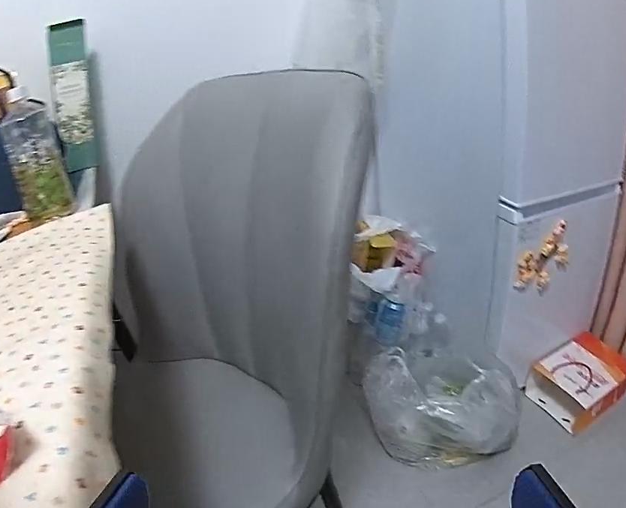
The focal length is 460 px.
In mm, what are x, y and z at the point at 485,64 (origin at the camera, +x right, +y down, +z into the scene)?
(332, -391, 822)

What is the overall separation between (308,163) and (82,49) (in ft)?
2.35

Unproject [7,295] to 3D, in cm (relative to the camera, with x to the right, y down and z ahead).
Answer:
(-36.1, 3.2, 46.0)

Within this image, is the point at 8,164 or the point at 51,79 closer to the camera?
the point at 8,164

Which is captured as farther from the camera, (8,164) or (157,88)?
(157,88)

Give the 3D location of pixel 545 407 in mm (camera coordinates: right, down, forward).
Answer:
(640, 400, 1099)

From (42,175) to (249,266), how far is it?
1.201 ft

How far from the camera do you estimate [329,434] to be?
540mm

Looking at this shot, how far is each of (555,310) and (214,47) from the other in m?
1.09

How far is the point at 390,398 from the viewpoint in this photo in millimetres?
988

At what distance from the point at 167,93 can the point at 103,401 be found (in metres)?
0.91

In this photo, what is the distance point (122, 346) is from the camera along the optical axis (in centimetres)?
113.2

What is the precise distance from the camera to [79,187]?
2.713 feet

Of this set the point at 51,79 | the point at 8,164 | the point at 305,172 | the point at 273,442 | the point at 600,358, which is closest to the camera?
the point at 305,172

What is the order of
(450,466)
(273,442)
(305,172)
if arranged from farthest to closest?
(450,466) > (273,442) > (305,172)

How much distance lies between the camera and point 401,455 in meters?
1.01

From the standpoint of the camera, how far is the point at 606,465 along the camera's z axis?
0.90 metres

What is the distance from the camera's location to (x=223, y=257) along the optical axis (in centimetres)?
70.1

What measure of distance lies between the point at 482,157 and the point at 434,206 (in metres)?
0.23

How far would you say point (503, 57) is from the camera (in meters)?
0.78

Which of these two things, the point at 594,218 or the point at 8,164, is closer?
the point at 8,164

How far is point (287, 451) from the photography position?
587 millimetres

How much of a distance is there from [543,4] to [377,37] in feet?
1.40
